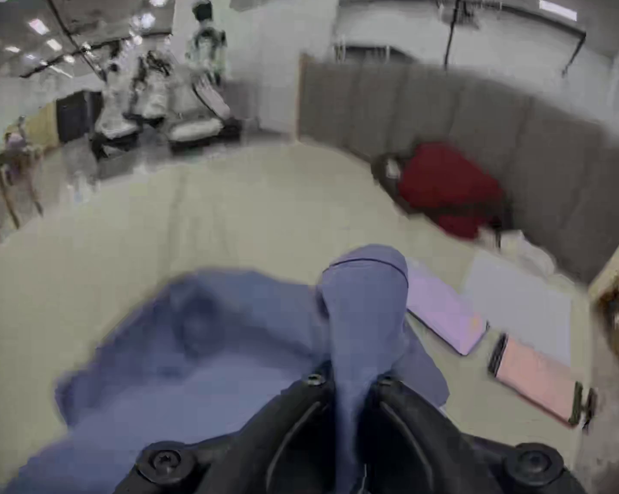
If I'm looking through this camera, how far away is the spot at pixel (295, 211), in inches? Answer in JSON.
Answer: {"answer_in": 15.4}
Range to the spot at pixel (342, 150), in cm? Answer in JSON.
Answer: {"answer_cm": 68.5}
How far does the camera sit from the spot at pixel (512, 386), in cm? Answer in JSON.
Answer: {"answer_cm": 15.8}
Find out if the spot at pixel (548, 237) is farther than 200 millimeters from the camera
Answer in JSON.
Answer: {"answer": true}
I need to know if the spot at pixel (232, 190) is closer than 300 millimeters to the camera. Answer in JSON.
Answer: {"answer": false}
